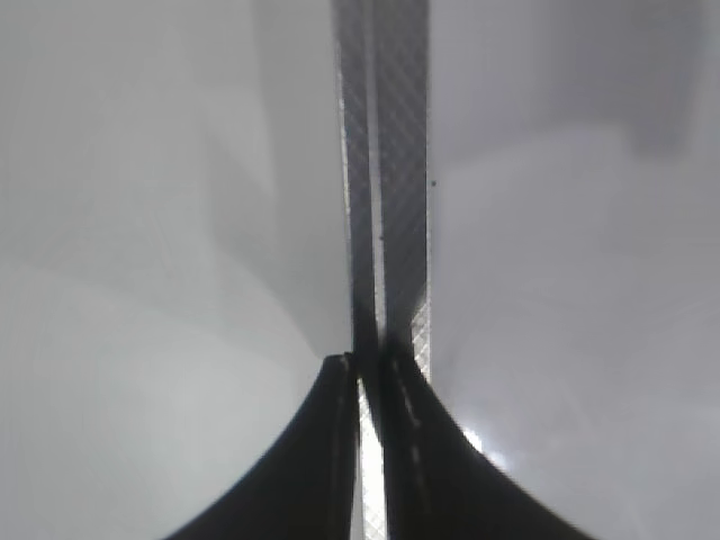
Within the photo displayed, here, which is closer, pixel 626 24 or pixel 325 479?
pixel 325 479

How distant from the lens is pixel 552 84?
3.91 inches

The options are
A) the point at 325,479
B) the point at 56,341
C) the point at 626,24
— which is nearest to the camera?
the point at 325,479

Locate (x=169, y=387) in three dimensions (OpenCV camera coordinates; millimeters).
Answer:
(-42, 30, 122)

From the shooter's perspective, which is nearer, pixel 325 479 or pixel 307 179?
pixel 325 479

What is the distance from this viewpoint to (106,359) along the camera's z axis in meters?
0.119

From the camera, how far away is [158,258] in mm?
111

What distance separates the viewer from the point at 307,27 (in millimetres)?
96

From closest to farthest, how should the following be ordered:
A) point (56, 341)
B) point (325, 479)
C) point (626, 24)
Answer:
point (325, 479) → point (626, 24) → point (56, 341)

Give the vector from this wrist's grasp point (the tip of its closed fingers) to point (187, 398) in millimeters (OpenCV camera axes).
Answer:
(-41, -3, 3)

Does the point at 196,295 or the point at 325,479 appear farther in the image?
the point at 196,295

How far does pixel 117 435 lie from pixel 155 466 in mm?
11

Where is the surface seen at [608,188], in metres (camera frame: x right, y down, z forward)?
(0.047, -0.012, 0.106)

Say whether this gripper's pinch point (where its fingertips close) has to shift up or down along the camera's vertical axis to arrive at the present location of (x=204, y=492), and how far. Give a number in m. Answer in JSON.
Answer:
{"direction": "down", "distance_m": 0.021}

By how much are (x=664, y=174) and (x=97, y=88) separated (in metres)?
0.105

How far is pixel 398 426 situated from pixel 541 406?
0.049 meters

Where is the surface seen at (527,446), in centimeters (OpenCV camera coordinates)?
(3.8, 4.4, 12.6)

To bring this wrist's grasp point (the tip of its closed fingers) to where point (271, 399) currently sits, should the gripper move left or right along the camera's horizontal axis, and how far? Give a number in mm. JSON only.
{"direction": "left", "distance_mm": 22}

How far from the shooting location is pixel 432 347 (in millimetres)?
117

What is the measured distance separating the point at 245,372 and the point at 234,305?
0.016 metres

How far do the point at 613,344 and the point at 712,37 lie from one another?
0.199 feet

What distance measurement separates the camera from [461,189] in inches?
4.16

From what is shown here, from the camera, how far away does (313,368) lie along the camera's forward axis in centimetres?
12.0

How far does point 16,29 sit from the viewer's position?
97 mm

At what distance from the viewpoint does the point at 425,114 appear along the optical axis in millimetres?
99

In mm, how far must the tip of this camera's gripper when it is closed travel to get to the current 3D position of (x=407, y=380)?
22
